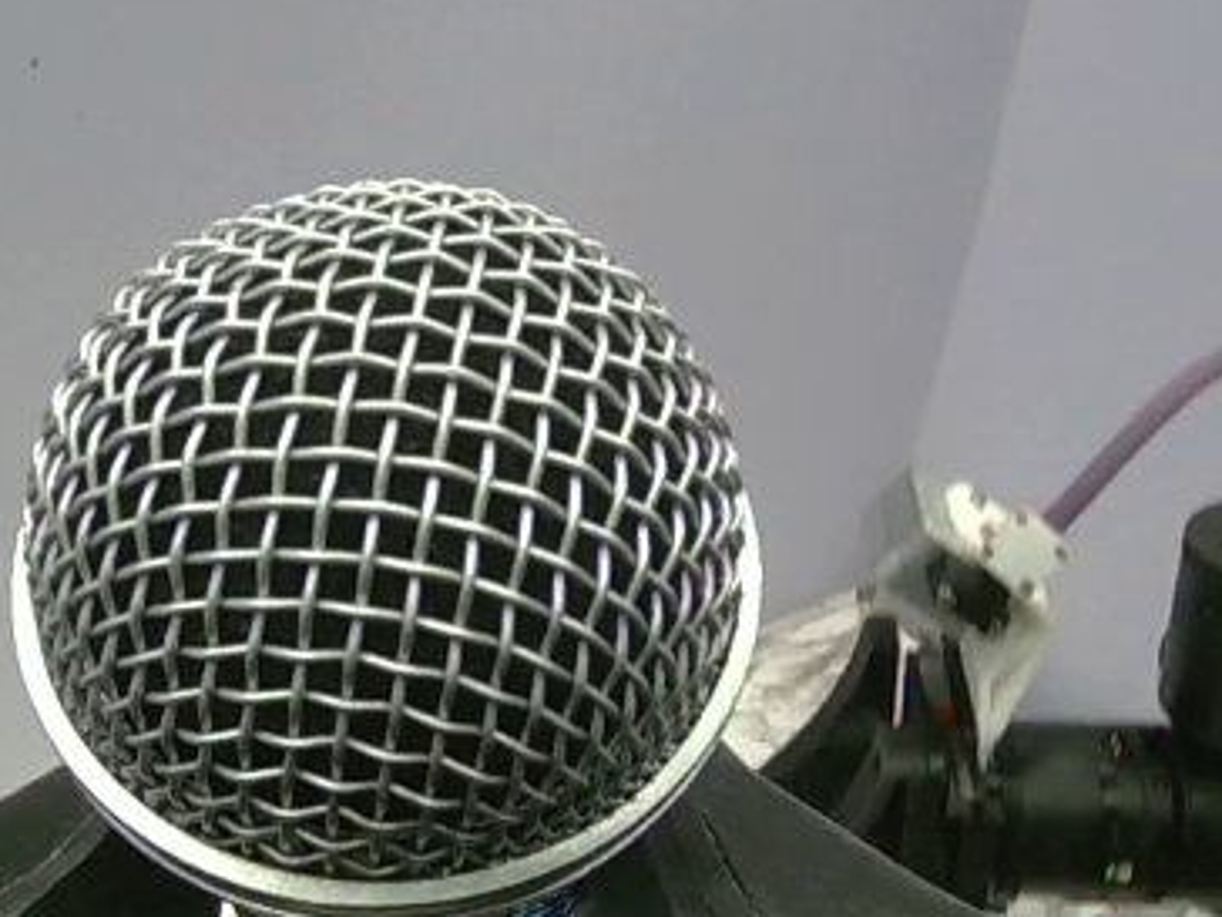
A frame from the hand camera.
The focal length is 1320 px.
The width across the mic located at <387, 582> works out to 0.049 metres.
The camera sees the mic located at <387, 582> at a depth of 0.079 metres.
